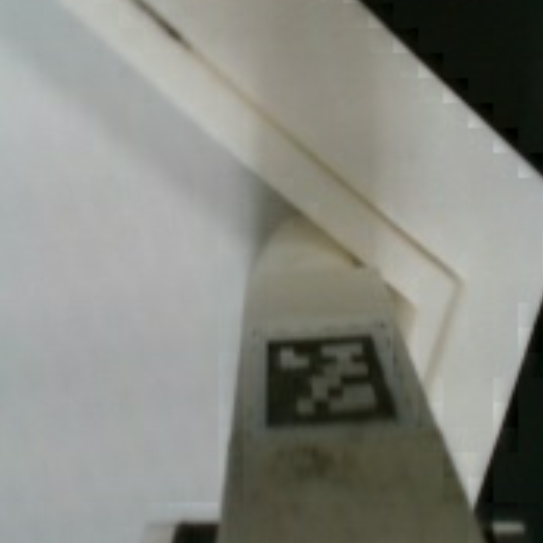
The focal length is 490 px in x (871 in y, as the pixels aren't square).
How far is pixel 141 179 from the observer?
5.31 inches

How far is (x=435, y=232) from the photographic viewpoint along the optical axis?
11.5 centimetres

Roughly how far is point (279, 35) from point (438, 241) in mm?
46

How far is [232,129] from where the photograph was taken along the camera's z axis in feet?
0.358

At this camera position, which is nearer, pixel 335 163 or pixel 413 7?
pixel 335 163

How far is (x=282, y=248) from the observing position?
131 millimetres

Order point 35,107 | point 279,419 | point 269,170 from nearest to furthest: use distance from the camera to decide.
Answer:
1. point 279,419
2. point 269,170
3. point 35,107

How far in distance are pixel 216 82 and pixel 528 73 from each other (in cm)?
9.1

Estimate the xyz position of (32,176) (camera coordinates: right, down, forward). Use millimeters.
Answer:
(-62, -14, 134)

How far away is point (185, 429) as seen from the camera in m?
0.147

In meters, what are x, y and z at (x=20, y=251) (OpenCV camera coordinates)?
(-0.067, -0.003, 0.137)

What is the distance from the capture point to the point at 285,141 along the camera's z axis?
110 millimetres

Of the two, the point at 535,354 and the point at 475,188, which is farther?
the point at 535,354

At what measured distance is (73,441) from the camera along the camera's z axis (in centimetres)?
14.6

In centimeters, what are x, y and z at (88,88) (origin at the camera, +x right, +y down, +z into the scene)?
(-4.7, -2.6, 13.1)

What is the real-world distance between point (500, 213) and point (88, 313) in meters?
0.109

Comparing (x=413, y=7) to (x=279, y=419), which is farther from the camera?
(x=413, y=7)

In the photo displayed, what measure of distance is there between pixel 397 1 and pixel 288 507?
0.099m

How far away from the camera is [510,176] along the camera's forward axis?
0.115 m

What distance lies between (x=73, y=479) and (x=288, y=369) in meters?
0.095

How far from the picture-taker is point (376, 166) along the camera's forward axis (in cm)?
11.2

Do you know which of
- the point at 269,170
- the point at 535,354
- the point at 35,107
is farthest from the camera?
the point at 535,354
